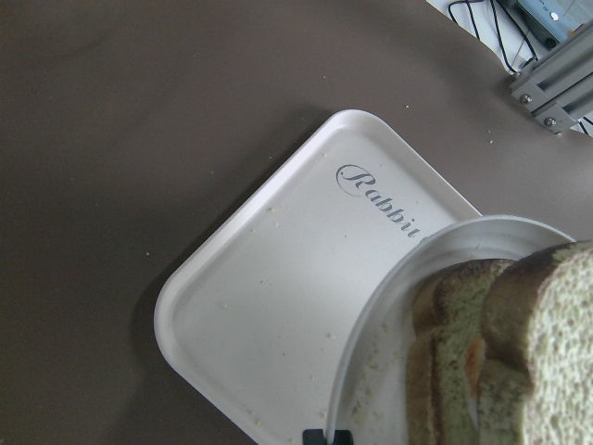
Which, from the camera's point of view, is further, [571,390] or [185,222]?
[185,222]

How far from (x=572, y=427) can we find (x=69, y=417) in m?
0.20

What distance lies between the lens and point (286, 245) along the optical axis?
269 millimetres

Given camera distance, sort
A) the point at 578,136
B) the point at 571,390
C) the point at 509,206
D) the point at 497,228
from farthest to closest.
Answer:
the point at 578,136, the point at 509,206, the point at 497,228, the point at 571,390

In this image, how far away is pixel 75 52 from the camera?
0.26 meters

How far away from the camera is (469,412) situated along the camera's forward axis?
0.512 feet

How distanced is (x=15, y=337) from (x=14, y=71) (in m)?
0.15

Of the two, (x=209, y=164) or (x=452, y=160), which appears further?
(x=452, y=160)

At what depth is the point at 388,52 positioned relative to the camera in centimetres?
37.1

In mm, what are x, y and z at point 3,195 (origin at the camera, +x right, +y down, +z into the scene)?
(-150, -15, 219)

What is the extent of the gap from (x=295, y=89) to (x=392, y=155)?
88 mm

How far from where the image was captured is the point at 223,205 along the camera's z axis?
263 millimetres

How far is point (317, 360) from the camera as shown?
0.822 ft

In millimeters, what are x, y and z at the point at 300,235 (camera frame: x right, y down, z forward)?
(2, 7, 275)

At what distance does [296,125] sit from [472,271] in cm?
16.6

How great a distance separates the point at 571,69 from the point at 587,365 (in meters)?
0.32

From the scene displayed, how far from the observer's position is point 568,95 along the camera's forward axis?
38.8cm

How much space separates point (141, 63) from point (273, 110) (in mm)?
91

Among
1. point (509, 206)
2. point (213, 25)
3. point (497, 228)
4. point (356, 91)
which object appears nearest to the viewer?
point (497, 228)

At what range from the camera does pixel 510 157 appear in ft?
1.26

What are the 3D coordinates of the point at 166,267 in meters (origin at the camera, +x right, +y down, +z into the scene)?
(-0.072, 0.023, 0.238)

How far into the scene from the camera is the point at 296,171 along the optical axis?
0.943ft
